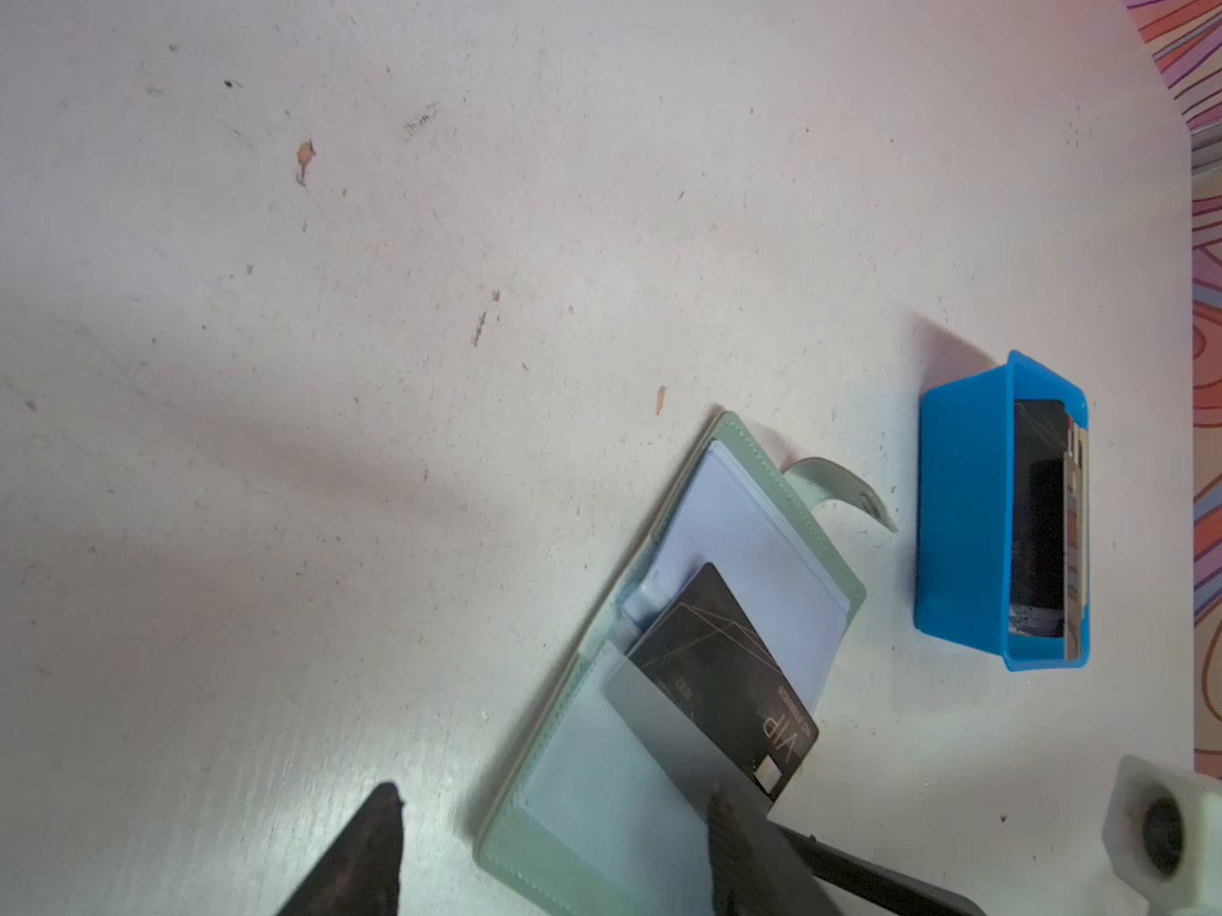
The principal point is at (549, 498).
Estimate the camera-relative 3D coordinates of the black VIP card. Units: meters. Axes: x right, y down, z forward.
(0.052, 0.056, 0.190)
